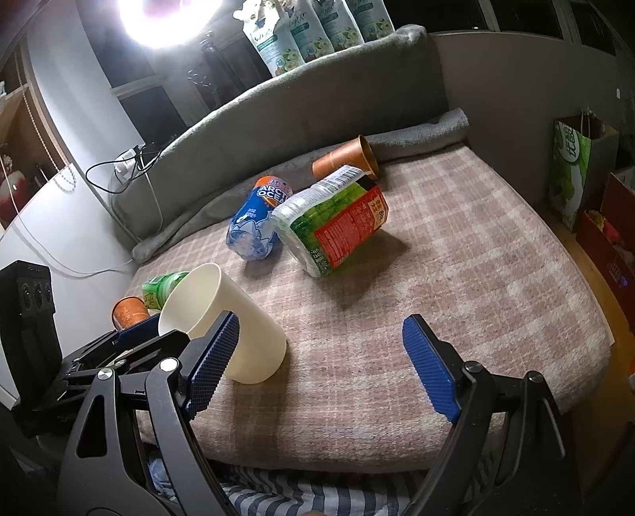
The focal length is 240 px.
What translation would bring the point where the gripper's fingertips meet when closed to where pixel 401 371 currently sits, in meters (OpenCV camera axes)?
(0.061, 0.053, 0.030)

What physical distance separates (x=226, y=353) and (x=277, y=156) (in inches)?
15.82

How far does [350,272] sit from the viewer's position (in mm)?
249

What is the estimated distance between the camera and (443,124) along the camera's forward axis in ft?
1.022

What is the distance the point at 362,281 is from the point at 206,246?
1.104 feet

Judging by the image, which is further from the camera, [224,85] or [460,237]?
[224,85]

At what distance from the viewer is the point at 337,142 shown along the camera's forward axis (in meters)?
0.404

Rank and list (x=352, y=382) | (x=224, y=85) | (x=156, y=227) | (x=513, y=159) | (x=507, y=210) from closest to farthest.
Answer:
(x=352, y=382) < (x=507, y=210) < (x=513, y=159) < (x=224, y=85) < (x=156, y=227)

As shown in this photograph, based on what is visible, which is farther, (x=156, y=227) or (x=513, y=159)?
(x=156, y=227)

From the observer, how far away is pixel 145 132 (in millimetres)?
724

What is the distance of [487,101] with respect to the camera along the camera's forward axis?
306 millimetres

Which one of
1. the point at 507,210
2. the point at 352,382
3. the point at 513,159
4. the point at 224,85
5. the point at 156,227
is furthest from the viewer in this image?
the point at 156,227

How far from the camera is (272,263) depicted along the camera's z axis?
1.041 feet

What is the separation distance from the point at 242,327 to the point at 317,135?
1.154 ft

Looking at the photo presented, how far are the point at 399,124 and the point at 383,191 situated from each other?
0.156m

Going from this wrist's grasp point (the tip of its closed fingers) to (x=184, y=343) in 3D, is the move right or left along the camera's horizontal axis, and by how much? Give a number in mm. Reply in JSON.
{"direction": "left", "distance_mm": 85}

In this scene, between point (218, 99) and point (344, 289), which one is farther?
point (218, 99)

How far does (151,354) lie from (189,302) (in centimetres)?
8.6

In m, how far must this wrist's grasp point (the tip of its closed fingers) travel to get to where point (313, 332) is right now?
0.095

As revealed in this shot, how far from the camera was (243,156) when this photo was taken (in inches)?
17.00

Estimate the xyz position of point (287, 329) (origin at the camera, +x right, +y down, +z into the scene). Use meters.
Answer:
(-0.031, 0.077, 0.231)

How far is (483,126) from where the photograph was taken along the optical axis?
13.33 inches

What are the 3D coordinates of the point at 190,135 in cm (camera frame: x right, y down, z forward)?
(-25.4, -23.0, 39.9)

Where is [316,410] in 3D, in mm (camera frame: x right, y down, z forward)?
(-1, 124, 162)

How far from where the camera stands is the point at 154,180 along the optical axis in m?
0.458

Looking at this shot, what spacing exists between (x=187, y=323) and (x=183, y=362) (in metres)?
0.131

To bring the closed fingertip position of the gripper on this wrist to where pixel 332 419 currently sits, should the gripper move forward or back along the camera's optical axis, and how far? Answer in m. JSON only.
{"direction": "forward", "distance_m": 0.021}
